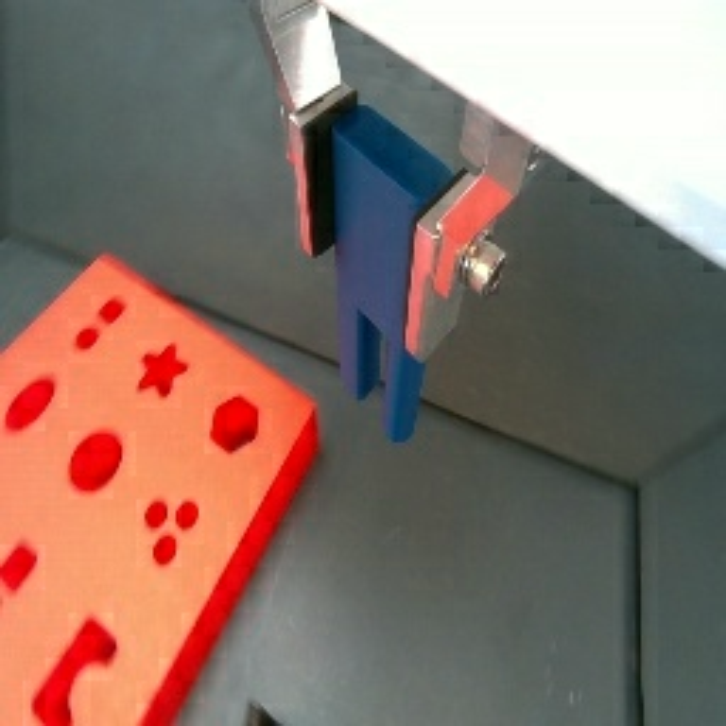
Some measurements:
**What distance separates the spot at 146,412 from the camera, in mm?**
320 millimeters

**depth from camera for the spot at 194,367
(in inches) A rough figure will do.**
13 inches

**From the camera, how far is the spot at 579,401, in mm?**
349 millimeters

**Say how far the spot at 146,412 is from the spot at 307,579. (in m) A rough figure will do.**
0.15 meters

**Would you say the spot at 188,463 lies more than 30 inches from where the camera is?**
no

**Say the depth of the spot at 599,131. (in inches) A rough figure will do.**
3 inches

